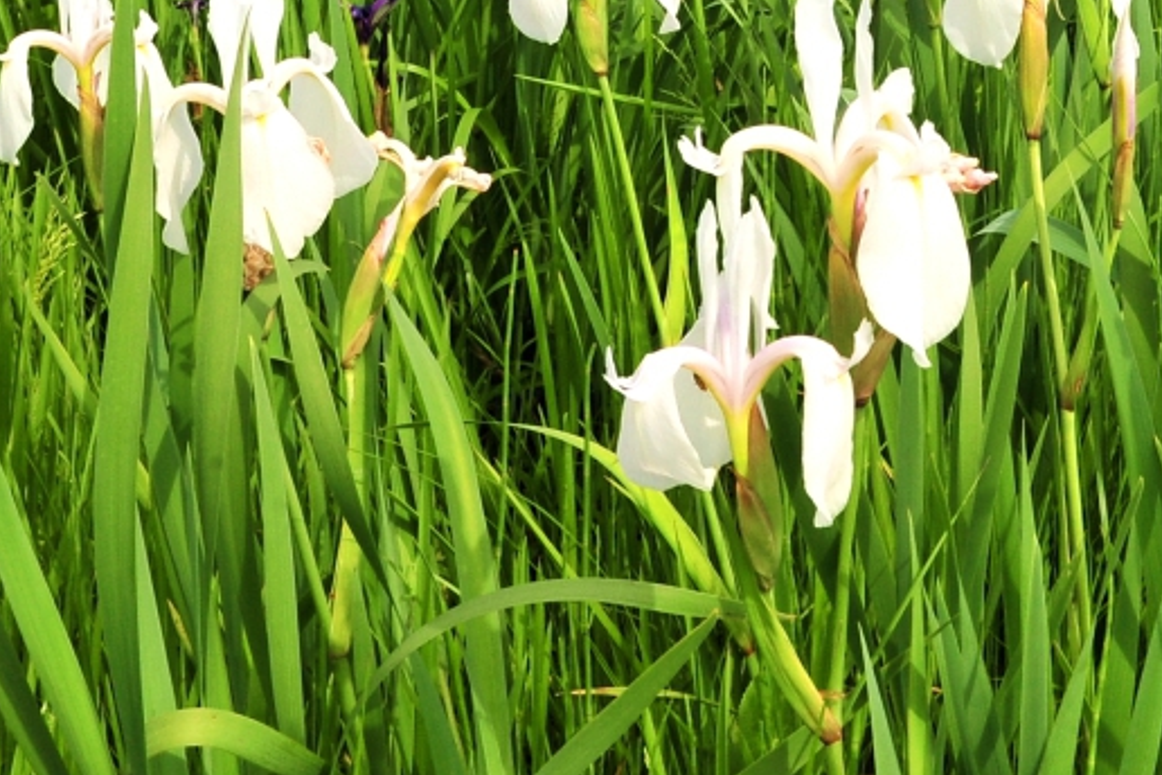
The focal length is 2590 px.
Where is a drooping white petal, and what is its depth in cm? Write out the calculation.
Pixel: (915, 248)
Endpoints: (908, 156), (922, 359)
Size in pixels = √((922 − 908)² + (359 − 156)²) = 203 px
Real size ≈ 6.1 cm
Distance from the camera = focal length × real size / size in pixels = 2590 × 6.1 / 203 = 77.8 cm
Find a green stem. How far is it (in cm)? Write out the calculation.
Pixel: (633, 210)
Endpoints: (602, 75), (667, 343)
Size in pixels = √((667 − 602)² + (343 − 75)²) = 276 px
Real size ≈ 11.4 cm
Distance from the camera = focal length × real size / size in pixels = 2590 × 11.4 / 276 = 107.0 cm
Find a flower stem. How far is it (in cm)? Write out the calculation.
Pixel: (1066, 397)
Endpoints: (1034, 140), (1088, 631)
Size in pixels = √((1088 − 1034)² + (631 − 140)²) = 494 px
Real size ≈ 18.0 cm
Distance from the camera = focal length × real size / size in pixels = 2590 × 18.0 / 494 = 94.4 cm
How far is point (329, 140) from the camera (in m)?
0.930
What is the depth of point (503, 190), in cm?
143.3
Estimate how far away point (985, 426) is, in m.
0.959
